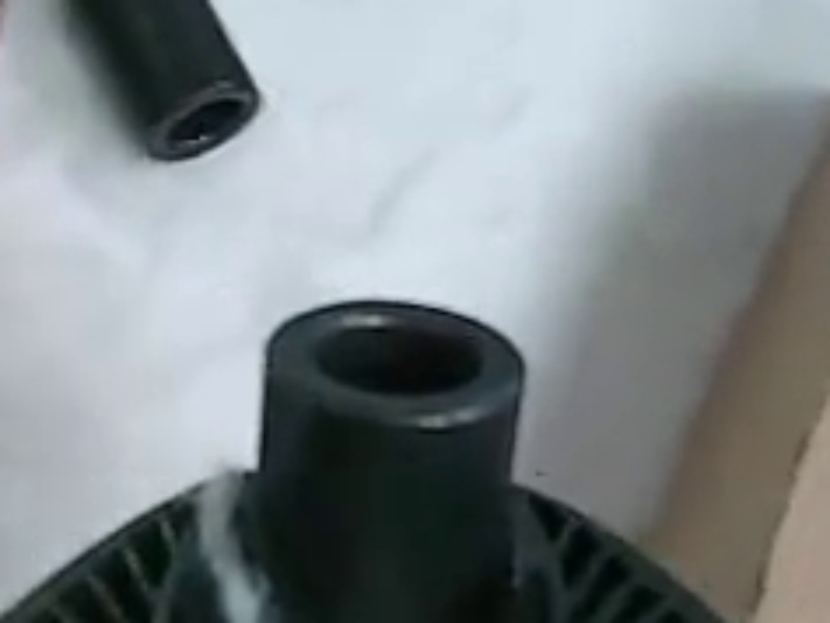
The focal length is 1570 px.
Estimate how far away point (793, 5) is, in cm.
30.3
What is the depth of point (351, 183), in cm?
24.9
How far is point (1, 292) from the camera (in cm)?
22.0
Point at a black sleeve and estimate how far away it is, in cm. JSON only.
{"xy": [383, 519], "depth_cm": 11.8}
